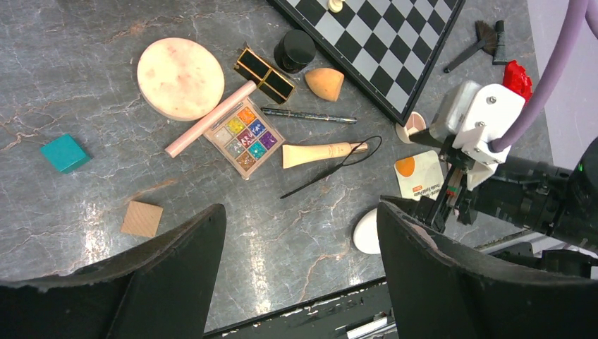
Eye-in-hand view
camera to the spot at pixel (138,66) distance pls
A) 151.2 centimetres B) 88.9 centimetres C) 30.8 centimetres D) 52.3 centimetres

C) 30.8 centimetres

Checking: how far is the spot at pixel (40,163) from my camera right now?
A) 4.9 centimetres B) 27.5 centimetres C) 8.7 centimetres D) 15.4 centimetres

B) 27.5 centimetres

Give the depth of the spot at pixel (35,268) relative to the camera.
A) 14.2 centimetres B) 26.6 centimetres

B) 26.6 centimetres

